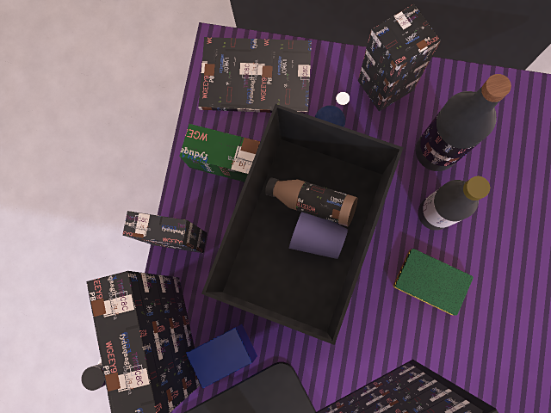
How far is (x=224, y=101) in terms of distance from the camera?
969 mm

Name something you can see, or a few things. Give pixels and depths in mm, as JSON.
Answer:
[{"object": "box", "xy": [143, 341], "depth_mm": 648}]

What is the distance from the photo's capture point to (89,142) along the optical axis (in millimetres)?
1674

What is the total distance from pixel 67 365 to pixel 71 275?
0.855 feet

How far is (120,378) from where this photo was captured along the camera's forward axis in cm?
63.7

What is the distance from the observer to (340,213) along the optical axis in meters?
0.824

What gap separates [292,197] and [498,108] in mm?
421

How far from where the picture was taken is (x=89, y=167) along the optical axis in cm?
166.1

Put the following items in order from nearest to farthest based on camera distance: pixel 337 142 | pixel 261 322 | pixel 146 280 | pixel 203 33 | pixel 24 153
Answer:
pixel 146 280
pixel 337 142
pixel 261 322
pixel 203 33
pixel 24 153

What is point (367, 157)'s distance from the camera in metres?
0.880

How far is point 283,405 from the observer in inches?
34.74

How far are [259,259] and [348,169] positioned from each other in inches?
8.77

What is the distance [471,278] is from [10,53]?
1584mm

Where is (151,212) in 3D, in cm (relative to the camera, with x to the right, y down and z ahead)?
(-37.7, 1.7, 162.9)

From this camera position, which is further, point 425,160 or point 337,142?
point 425,160

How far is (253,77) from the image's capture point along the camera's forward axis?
973 mm

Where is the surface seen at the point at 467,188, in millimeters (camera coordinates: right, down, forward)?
(254, -24, 704)

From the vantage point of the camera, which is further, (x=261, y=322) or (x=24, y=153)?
(x=24, y=153)
